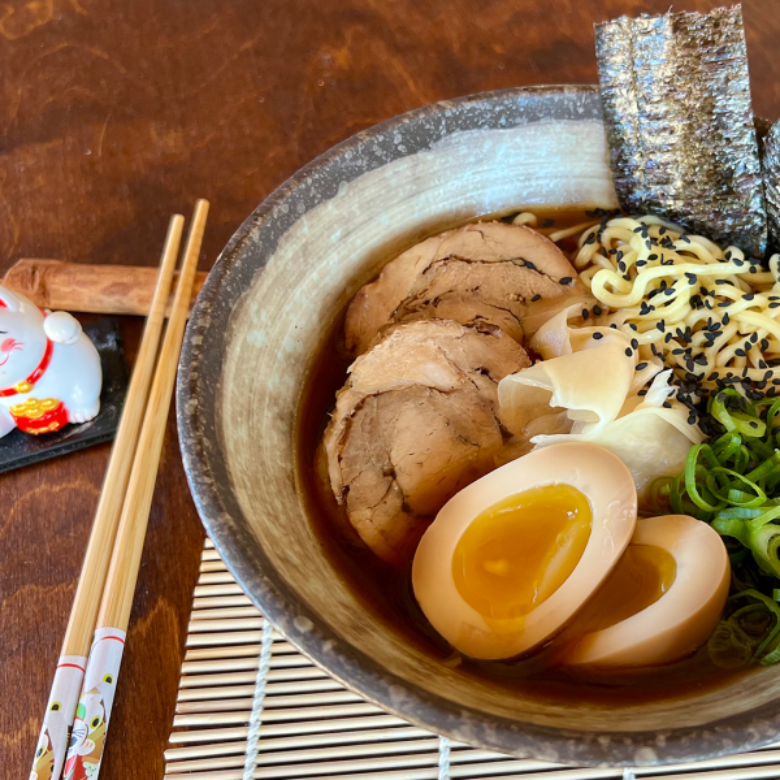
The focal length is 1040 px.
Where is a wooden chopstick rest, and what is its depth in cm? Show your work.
Location: (89, 287)
Endpoints: (3, 280), (198, 293)
Apparent span = √((198 - 3)² + (293 - 280)²) = 195 px
Physical span ≈ 5.9 cm
Distance from the camera = focal length · physical span / apparent span = 1040 · 5.9 / 195 = 31.5 cm
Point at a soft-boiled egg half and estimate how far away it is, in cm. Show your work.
Location: (524, 549)
Endpoints: (436, 627), (620, 463)
Apparent span = √((620 - 436)² + (627 - 463)²) = 246 px
Physical span ≈ 5.9 cm
Distance from the camera = focal length · physical span / apparent span = 1040 · 5.9 / 246 = 24.9 cm
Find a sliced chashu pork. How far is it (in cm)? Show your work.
Location: (417, 427)
Endpoints: (360, 536), (469, 328)
Apparent span = √((469 - 360)² + (536 - 328)²) = 235 px
Physical span ≈ 6.2 cm
Distance from the camera = focal length · physical span / apparent span = 1040 · 6.2 / 235 = 27.4 cm
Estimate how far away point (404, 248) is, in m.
0.30
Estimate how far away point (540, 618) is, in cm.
24.4
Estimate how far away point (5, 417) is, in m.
0.29
